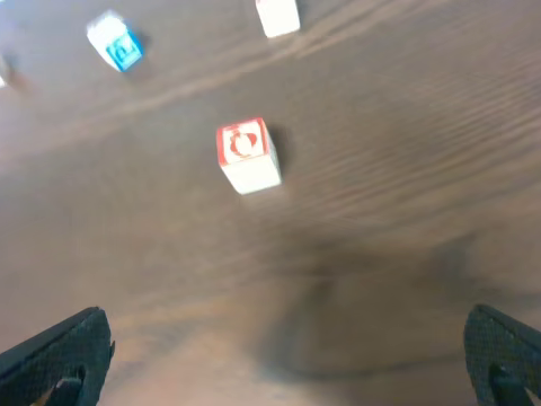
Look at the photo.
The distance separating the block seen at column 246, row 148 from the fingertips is 141 millimetres.
